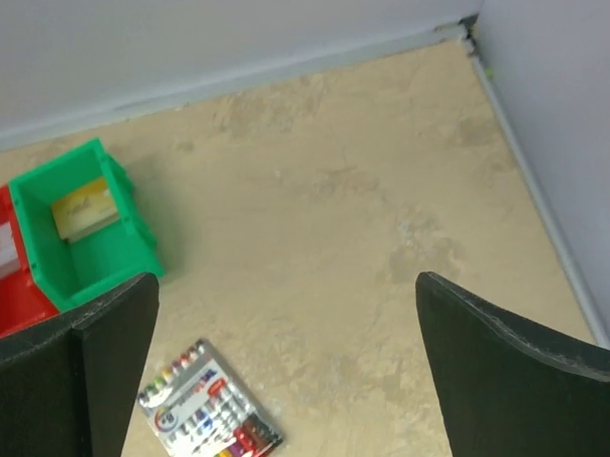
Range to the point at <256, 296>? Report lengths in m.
0.507 m
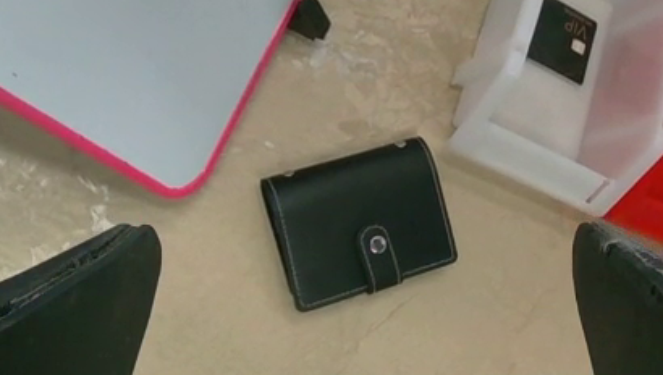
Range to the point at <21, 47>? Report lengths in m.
0.271 m
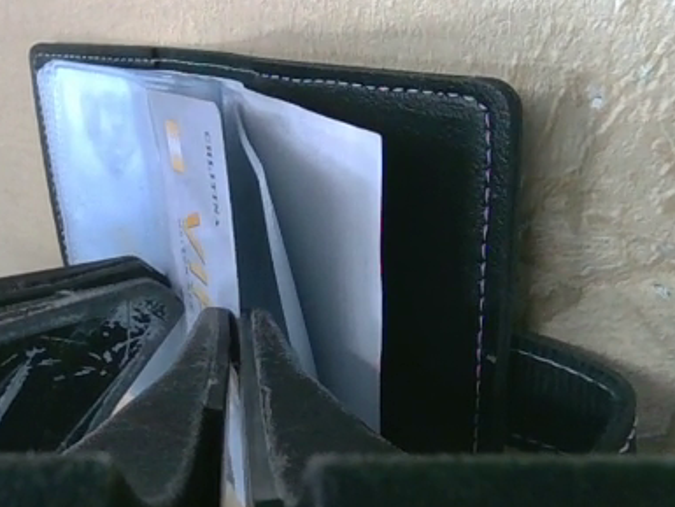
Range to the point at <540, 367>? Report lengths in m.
0.126 m
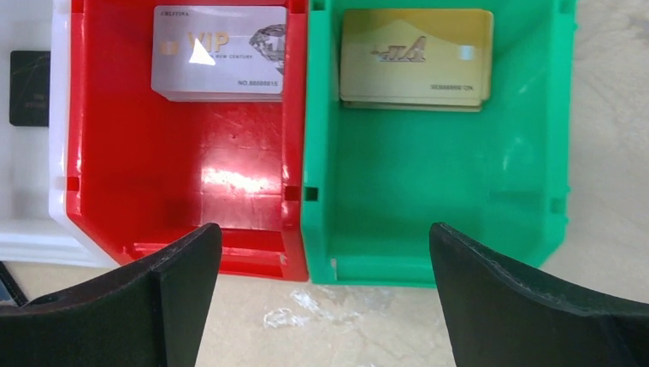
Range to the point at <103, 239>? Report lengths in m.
0.205 m
